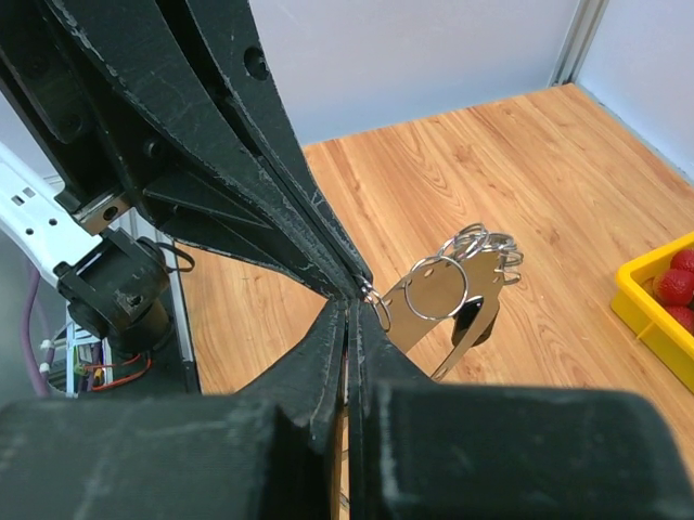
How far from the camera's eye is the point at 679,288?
474 mm

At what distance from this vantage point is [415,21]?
0.676 metres

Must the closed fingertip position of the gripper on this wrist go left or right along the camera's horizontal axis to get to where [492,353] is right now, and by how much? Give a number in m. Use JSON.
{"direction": "right", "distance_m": 0.164}

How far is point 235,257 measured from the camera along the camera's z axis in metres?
0.169

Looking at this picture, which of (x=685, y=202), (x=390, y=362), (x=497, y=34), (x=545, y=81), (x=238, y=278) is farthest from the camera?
(x=545, y=81)

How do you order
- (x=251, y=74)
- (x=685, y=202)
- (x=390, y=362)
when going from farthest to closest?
(x=685, y=202) → (x=251, y=74) → (x=390, y=362)

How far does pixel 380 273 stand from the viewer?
0.568 meters

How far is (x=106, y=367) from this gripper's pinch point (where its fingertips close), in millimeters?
428

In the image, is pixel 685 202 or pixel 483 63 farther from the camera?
pixel 483 63

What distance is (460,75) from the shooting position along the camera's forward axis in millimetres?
778

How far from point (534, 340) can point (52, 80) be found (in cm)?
50.3

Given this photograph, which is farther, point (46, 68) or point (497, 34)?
point (497, 34)

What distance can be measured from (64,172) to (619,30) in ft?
2.786

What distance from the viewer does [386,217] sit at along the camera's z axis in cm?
62.3

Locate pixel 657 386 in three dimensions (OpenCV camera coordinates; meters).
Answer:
(0.322, 0.131, 0.479)

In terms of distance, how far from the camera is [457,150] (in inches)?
27.82

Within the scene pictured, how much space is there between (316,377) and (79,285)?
0.364 metres

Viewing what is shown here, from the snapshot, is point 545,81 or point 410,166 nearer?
point 410,166

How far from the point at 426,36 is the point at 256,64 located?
654 millimetres

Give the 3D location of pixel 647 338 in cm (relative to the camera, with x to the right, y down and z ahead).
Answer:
(32.1, 8.4, 49.3)

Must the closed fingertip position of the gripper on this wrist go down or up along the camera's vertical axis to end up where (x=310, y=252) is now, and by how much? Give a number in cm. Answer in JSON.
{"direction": "up", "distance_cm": 1.9}

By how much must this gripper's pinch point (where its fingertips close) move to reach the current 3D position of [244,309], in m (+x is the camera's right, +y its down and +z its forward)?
(-0.112, 0.040, 0.389)

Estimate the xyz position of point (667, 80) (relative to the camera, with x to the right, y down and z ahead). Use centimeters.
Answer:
(47.1, -26.4, 67.5)

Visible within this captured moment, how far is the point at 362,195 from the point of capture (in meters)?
0.648

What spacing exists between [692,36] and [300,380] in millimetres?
792

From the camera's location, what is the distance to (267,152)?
0.444ft

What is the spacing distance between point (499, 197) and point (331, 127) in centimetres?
29.9
